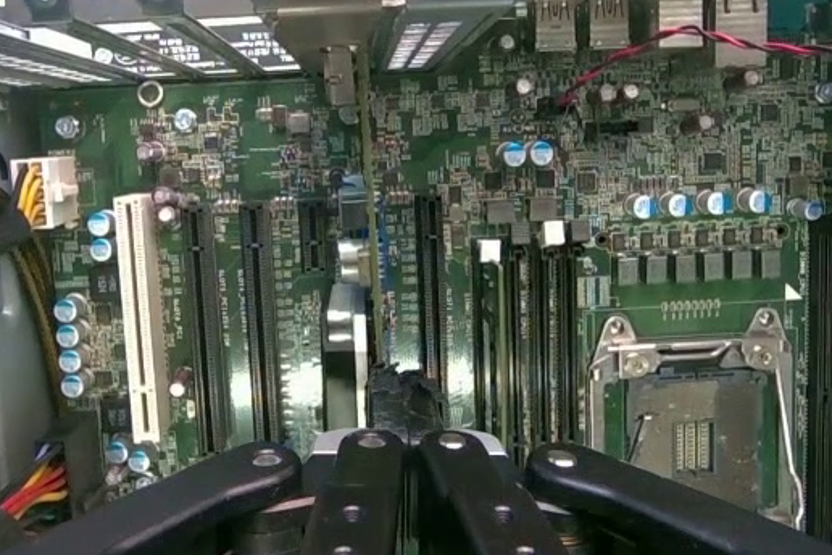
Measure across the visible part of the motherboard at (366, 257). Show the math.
Actual size ≈ 27.9 cm
Opposite edges: (52, 241), (825, 281)
Size in pixels = √((825 - 52)² + (281 - 241)²) = 774 px
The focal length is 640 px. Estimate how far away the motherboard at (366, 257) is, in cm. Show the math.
Depth = focal length × actual size / size in pixels = 640 × 27.9 / 774 = 23.1 cm
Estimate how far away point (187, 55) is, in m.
0.17
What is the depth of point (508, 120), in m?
0.23
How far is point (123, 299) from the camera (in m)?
0.21
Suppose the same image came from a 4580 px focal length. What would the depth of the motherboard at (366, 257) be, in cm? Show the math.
Depth = focal length × actual size / size in pixels = 4580 × 27.9 / 774 = 165.1 cm
